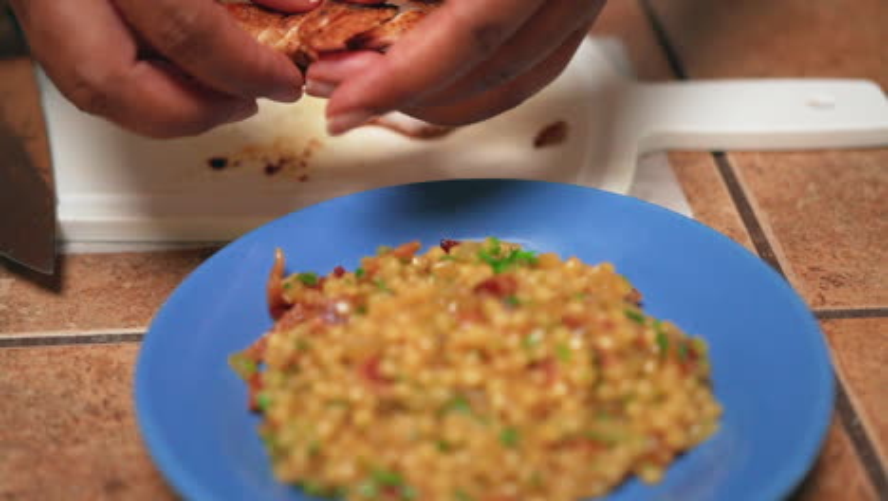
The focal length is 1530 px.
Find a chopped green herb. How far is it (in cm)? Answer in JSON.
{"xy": [505, 260], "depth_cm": 56.2}
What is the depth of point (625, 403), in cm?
51.0
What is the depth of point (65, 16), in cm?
55.2
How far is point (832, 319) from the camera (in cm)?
60.6
